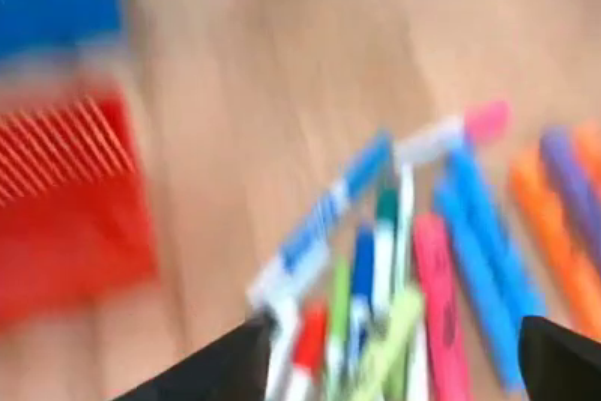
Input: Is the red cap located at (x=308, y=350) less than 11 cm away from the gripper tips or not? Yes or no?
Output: no
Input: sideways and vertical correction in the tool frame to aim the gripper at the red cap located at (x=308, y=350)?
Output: Aligning the claw with the red cap located at (x=308, y=350) in the tool frame takes 2.9 cm to the left and 8.4 cm down.
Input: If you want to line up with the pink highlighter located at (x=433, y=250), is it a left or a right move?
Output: I'm going with right.
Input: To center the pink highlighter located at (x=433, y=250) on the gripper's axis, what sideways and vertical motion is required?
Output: You'd move 3.9 cm to the right and 3.9 cm down.
